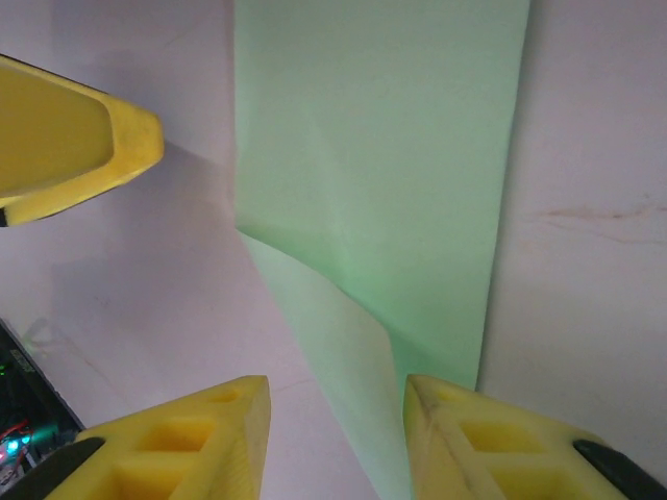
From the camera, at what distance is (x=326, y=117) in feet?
0.415

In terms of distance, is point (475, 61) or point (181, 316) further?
point (181, 316)

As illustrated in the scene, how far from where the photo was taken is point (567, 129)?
0.088 metres

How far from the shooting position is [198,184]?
17.2cm

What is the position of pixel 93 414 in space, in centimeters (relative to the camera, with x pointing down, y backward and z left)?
(11.3, -27.8, 16.4)

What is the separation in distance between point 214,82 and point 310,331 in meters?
0.102

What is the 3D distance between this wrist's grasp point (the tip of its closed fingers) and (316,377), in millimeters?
50

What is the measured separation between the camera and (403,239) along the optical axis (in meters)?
0.115

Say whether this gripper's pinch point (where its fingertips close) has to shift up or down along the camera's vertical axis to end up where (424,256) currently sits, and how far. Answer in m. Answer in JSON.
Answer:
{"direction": "up", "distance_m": 0.032}

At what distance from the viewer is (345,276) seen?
12.9 centimetres

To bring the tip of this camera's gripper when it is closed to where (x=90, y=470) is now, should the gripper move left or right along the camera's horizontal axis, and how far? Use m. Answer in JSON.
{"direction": "left", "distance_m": 0.035}

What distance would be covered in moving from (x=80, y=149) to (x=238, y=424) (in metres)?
0.075

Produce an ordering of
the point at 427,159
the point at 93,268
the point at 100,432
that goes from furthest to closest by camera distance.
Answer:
the point at 93,268 > the point at 427,159 > the point at 100,432

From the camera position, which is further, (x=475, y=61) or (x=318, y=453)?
(x=318, y=453)

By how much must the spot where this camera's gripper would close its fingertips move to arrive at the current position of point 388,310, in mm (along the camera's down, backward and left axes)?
(-16, -27, -15)

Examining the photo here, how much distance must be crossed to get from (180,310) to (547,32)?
17.4 centimetres

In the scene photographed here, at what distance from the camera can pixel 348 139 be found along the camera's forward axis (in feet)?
0.402

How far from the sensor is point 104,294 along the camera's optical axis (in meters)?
0.242

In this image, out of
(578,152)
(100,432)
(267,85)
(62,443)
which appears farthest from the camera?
(62,443)

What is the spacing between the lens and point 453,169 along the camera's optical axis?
104mm

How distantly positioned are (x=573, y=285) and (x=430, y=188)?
41mm

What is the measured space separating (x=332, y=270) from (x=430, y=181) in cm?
4.3

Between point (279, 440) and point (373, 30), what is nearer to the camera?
point (373, 30)

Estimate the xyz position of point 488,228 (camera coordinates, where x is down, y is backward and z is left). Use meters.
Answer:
(-0.005, -0.100, -0.038)

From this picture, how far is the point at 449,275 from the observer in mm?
108

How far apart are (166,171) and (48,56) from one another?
15.1 cm

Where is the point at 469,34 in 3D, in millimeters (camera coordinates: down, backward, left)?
(-52, -98, -33)
